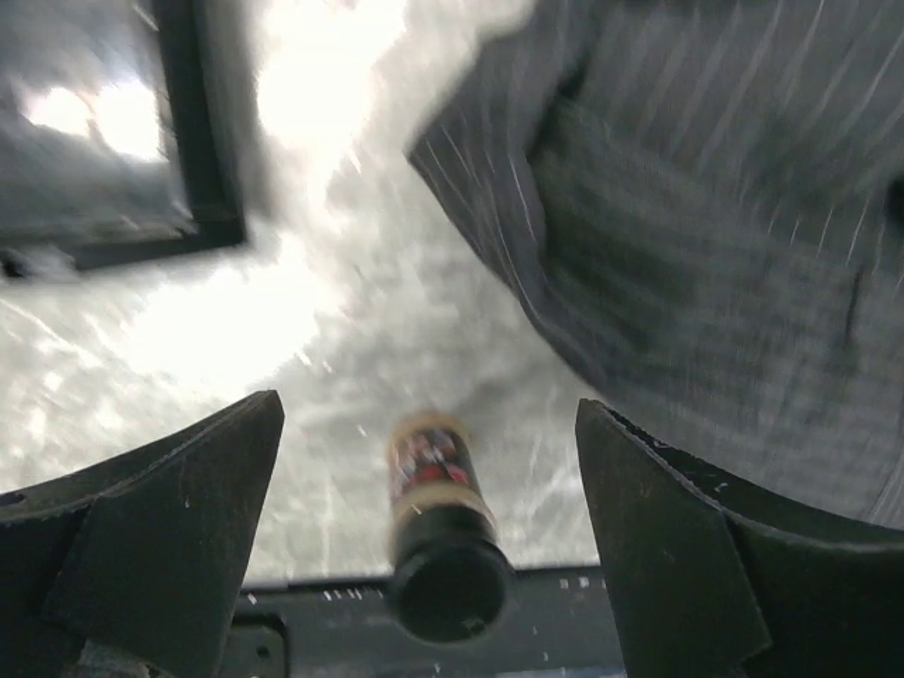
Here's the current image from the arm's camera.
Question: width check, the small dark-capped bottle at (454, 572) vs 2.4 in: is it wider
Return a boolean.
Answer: False

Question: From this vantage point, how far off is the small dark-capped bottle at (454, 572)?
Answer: Approximately 7 in.

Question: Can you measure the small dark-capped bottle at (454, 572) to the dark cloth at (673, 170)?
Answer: It comes to 6 in.

